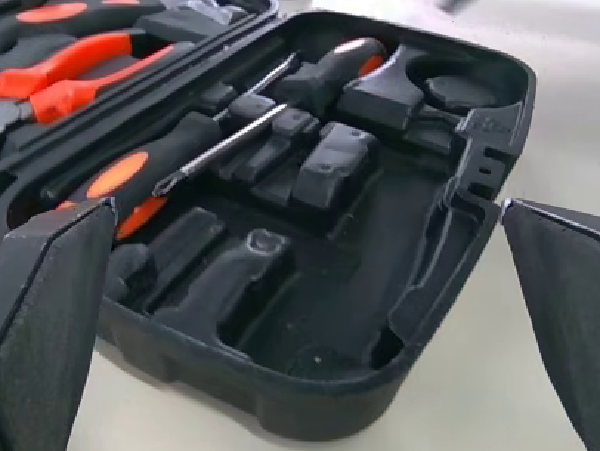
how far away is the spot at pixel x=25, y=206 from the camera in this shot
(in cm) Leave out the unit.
19
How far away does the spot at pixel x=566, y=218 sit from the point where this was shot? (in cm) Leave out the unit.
9
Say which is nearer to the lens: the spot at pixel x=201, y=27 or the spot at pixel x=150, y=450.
spot at pixel x=150, y=450
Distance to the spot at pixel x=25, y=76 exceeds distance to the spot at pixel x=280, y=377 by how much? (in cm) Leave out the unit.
9
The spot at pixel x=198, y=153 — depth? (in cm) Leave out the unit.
23
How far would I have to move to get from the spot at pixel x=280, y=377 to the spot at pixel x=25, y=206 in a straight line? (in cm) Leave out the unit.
11
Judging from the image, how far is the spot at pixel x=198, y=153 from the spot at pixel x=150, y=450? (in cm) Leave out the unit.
11
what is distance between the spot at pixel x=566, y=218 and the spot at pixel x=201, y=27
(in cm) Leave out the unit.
27
